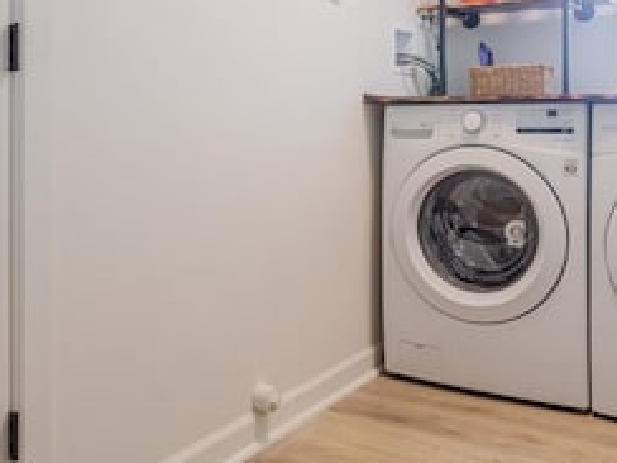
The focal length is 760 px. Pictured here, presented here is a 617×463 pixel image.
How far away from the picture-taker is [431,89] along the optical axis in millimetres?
3137

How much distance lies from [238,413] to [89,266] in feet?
2.35

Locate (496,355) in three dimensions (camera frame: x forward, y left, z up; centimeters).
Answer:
(261, -61, -39)

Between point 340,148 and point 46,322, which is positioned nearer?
point 46,322

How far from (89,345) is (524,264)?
60.4 inches

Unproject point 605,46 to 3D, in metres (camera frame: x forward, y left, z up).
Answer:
(3.04, -1.18, 0.75)

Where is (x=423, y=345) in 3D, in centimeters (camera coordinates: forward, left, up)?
(273, -39, -38)

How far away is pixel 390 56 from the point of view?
2.91 meters

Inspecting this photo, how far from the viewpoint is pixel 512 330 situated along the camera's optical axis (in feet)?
8.45

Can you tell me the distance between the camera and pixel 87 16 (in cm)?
151

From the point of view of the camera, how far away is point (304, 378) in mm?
2429

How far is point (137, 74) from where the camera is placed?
1661 millimetres

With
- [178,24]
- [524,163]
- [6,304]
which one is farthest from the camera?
[524,163]

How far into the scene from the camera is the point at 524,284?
253 centimetres

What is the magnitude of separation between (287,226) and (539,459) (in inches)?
36.6

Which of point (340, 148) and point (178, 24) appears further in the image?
point (340, 148)

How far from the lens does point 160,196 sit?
177 cm

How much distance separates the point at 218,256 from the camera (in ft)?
6.55

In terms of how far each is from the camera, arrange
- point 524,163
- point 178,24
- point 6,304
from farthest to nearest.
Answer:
point 524,163 → point 178,24 → point 6,304

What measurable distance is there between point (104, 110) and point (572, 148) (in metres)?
1.52

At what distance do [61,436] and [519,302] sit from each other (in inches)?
60.4

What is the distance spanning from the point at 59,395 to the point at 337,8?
5.15 ft
